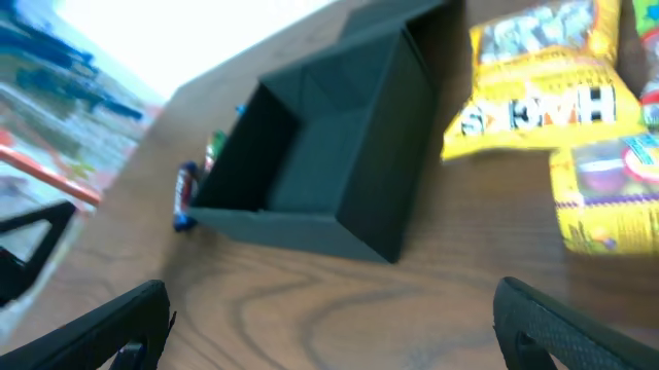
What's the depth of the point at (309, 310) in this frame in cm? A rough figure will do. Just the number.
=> 27
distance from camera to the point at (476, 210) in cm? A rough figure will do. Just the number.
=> 24
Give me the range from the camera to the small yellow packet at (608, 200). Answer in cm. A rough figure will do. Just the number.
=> 15
